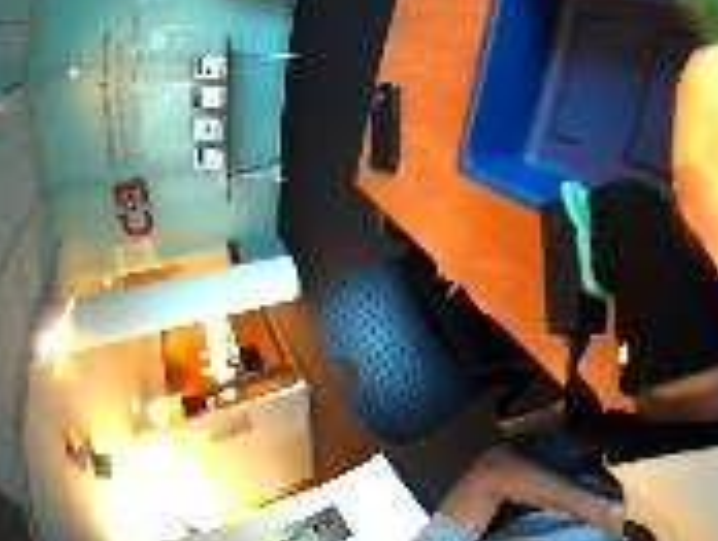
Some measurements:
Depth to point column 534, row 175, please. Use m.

0.276

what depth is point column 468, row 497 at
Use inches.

20.5

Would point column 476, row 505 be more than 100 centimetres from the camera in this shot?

No

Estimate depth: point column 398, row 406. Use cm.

69.5

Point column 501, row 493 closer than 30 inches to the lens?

Yes

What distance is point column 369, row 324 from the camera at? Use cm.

76.7

